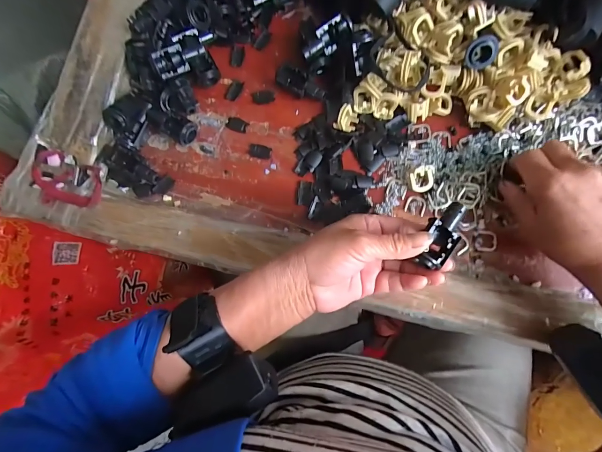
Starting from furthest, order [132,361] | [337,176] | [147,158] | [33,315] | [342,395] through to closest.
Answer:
[33,315]
[147,158]
[337,176]
[342,395]
[132,361]

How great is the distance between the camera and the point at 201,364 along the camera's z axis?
0.23 metres

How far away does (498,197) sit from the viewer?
308 millimetres

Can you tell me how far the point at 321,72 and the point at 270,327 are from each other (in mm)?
261

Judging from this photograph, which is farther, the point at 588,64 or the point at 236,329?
the point at 588,64

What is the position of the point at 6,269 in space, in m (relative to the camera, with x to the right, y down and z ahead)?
(-0.463, 0.068, 0.513)

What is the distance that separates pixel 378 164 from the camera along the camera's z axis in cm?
32.7

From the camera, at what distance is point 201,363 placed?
227 mm

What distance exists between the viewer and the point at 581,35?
260mm

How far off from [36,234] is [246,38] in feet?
1.60

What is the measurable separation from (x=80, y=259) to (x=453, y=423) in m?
0.67

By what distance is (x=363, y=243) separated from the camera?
0.23 metres

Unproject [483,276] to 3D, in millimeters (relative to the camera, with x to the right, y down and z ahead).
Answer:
(167, 46, 299)

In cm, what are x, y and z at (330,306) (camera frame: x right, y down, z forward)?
(2.3, 6.1, 24.8)

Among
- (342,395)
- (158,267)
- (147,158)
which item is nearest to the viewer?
(342,395)

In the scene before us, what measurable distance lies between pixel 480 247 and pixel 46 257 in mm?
682

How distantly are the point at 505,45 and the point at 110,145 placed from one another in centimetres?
39.5

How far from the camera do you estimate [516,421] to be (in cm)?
36.2

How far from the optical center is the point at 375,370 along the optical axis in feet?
1.08

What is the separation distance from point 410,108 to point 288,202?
15.0cm

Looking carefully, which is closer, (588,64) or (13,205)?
(588,64)

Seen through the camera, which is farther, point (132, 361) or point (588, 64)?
point (588, 64)

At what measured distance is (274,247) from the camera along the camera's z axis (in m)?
0.31
